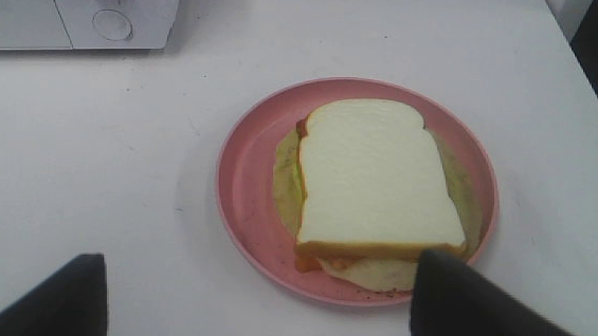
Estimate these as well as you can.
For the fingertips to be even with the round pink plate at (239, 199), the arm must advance 27.6 cm.
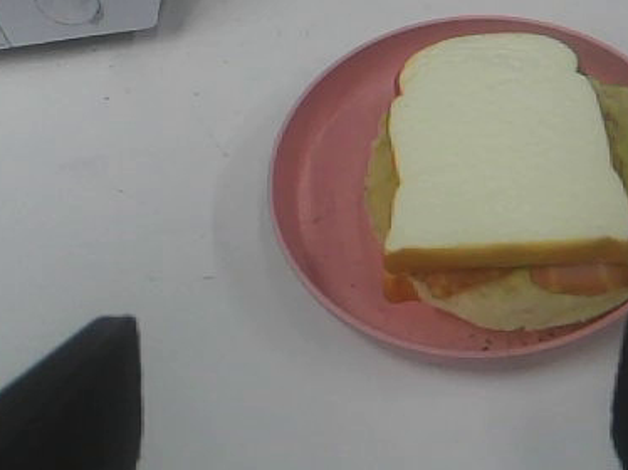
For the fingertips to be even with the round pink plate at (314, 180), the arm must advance 31.1 cm.
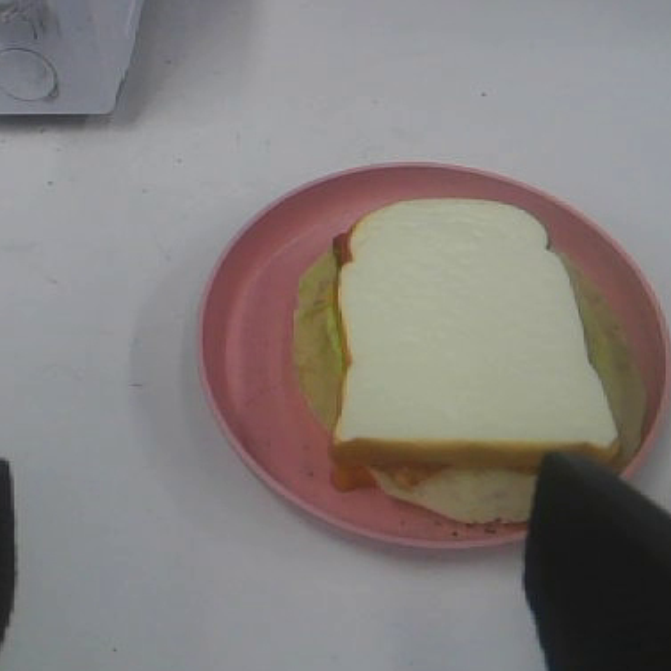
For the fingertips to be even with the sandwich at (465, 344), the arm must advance 23.0 cm.
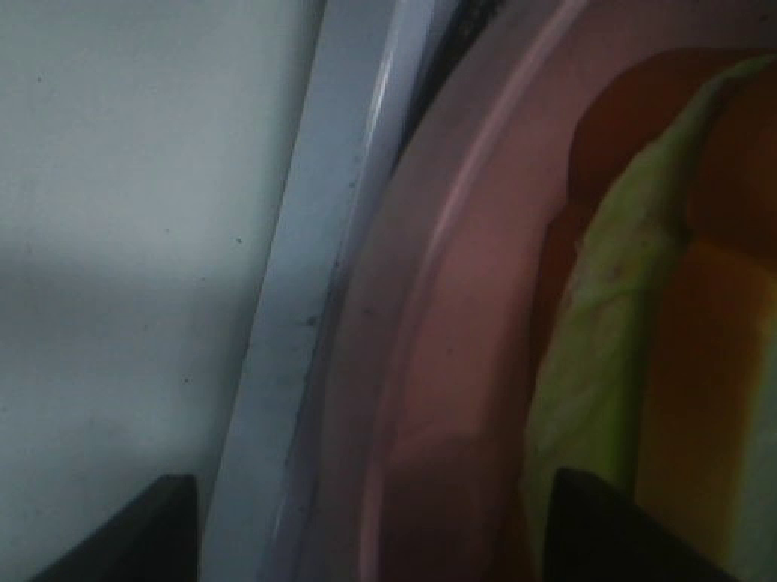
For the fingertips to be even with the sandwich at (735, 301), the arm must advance 2.7 cm.
